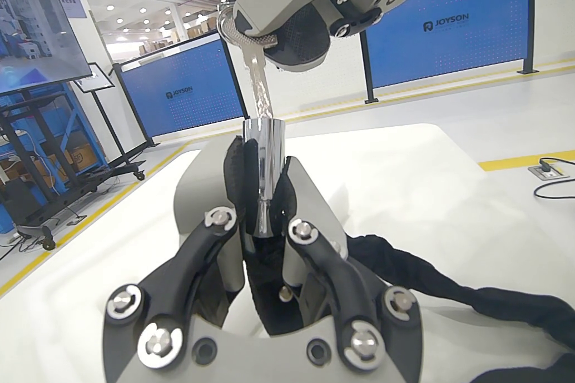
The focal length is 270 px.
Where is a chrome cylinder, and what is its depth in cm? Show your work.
Position in the image: (264, 135)
Edges: (263, 118), (265, 237)
Span in pixels = √((265 - 263)² + (237 - 118)²) = 119 px
Actual span ≈ 5.2 cm
Depth = focal length × actual span / span in pixels = 270 × 5.2 / 119 = 11.8 cm
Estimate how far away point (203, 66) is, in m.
3.12
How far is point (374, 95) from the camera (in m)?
2.91
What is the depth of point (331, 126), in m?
2.54
